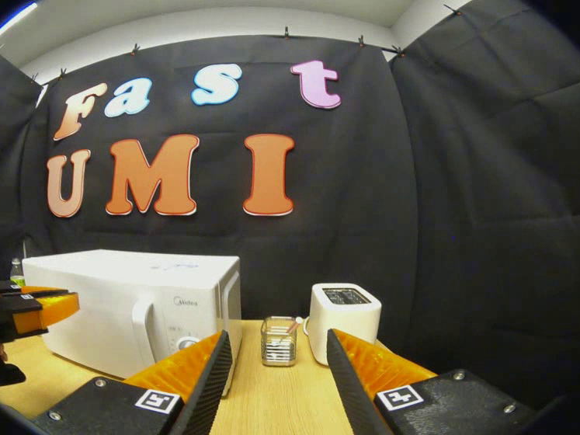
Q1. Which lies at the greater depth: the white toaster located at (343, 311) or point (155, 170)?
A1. Point (155, 170), it's more distant.

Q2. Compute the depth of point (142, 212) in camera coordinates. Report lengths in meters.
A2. 0.702 m, roughly.

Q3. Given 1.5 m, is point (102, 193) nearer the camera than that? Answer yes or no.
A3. Yes.

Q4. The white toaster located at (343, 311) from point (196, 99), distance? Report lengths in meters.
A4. 0.857 m

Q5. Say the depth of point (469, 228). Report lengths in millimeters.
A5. It's roughly 575 mm from the lens.

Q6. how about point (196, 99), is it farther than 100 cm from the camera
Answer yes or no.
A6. No.

